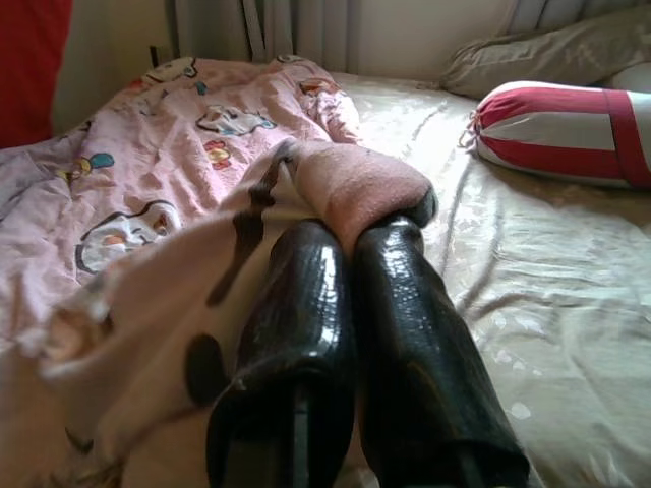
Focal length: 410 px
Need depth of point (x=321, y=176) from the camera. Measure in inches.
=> 3.8 in.
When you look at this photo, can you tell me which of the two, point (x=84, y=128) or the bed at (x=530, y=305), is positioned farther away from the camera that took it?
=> Point (x=84, y=128).
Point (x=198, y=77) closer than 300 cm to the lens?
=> Yes.
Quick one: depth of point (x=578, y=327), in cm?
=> 58.1 cm.
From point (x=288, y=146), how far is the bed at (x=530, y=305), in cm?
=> 59.5 cm.
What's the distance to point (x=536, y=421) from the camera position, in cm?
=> 46.3 cm.
